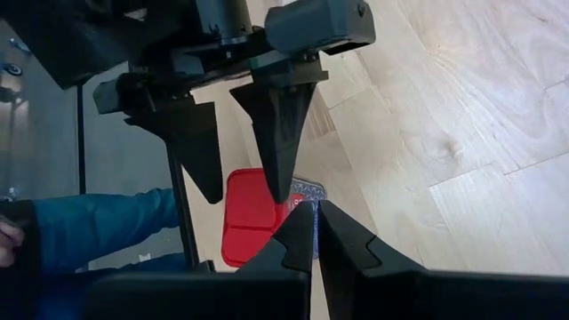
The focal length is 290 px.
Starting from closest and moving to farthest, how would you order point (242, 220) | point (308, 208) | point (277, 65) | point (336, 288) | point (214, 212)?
point (336, 288)
point (308, 208)
point (277, 65)
point (242, 220)
point (214, 212)

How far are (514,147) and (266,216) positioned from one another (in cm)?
17.5

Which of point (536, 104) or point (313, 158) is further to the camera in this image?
point (313, 158)

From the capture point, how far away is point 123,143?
5.808 ft

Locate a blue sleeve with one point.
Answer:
(98, 227)

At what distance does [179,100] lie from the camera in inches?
7.66

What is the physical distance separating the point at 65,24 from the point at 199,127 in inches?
4.22

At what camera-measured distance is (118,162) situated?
5.763ft

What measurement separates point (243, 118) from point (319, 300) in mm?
192

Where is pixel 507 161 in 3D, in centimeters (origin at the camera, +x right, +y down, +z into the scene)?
(15.2, 0.0, 19.6)

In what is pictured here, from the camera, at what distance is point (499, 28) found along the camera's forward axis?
213 millimetres

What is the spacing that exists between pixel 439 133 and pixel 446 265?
96 mm

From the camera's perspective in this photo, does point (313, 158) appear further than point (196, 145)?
Yes

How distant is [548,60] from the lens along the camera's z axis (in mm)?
196

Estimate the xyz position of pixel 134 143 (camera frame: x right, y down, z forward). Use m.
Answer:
(-0.907, -0.106, 1.716)

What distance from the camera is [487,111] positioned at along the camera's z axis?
0.679 ft

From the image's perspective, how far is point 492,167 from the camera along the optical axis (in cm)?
19.9

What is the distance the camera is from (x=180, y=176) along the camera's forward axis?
341 mm
